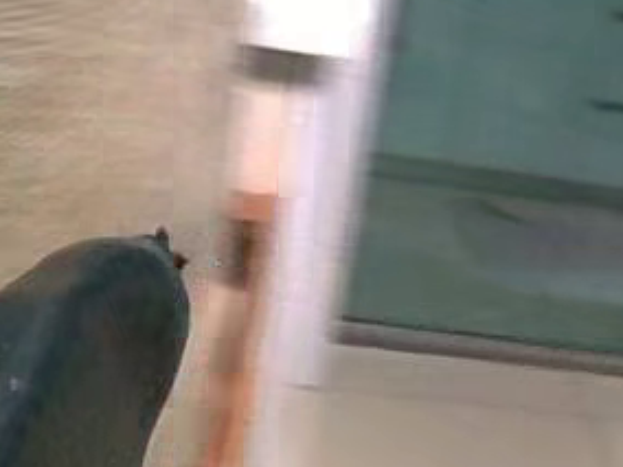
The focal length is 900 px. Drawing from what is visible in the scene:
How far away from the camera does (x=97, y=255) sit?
0.293ft

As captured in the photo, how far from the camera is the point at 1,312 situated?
0.256 feet

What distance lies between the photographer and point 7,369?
0.07 m

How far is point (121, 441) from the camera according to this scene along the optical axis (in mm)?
84

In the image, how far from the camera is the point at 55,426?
0.07 meters
